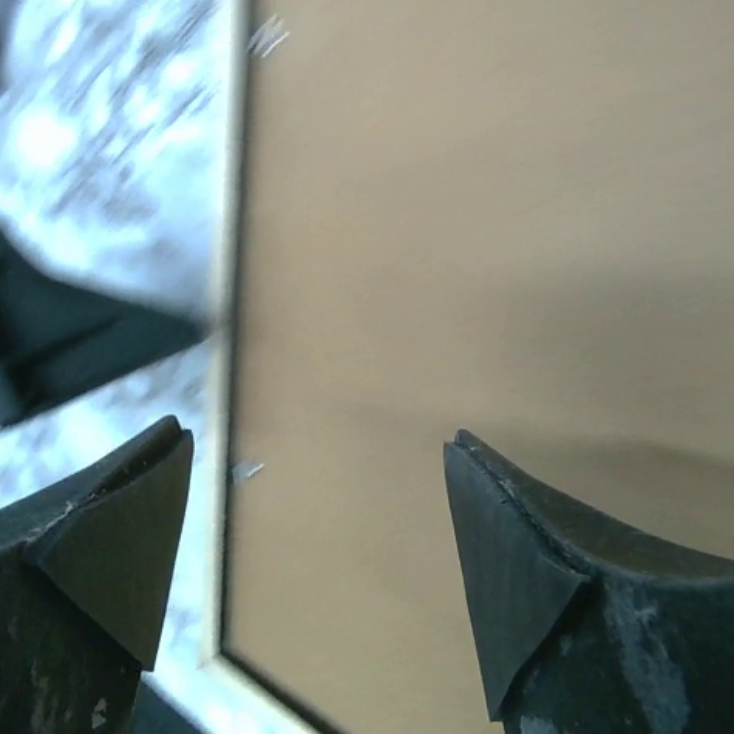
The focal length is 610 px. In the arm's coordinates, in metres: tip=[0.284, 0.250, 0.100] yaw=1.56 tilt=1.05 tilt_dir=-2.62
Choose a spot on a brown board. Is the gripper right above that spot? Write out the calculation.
Brown board: pixel (538, 209)
Where the gripper would land: (477, 417)
Error right in the picture ≈ 0.024 m
Error up in the picture ≈ 0.066 m
Picture right, in the arm's axes = (cos(yaw), sin(yaw)) = (cos(1.56), sin(1.56)) = (0.011, 1.000)
Picture up, in the arm's axes = (-sin(yaw), cos(yaw)) = (-1.000, 0.011)
Move = error right * picture right + error up * picture up = 0.024 * (0.011, 1.000) + 0.066 * (-1.000, 0.011) = (-0.066, 0.025) m
New position = tip + move = (0.284, 0.250) + (-0.066, 0.025) = (0.218, 0.275) m
Length of the move = sqrt((-0.066)^2 + 0.025^2) = 0.071 m
Lined up (within 0.02 m)? 0.071 >= 0.02, so no
